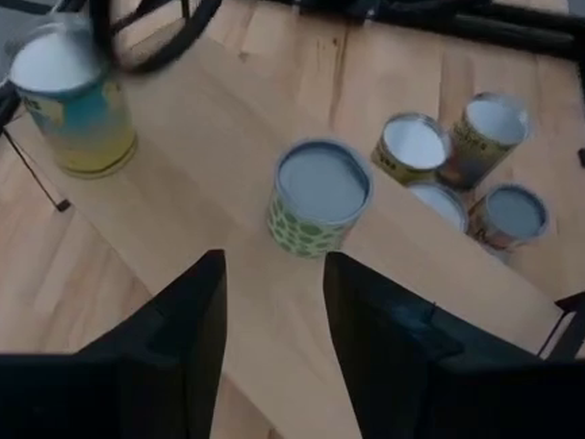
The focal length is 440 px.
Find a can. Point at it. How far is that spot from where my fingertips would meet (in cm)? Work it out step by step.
Where the fingertips would meet: at (284, 276), depth ≈ 11.0 cm
Can: at (323, 180), depth ≈ 28.3 cm
Forward = object depth - fingertip depth = 28.3 - 11.0 = 17.3 cm
Right of the fingertips ≈ 4.2 cm
Down from the fingertips ≈ -3.2 cm
Straight-line distance = sqrt(forward^2 + right^2 + down^2) = sqrt(17.3^2 + 4.2^2 + (-3.2)^2) = 18.1 cm
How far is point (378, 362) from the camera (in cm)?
7.6
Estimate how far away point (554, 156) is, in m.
0.547
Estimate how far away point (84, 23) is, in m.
0.280
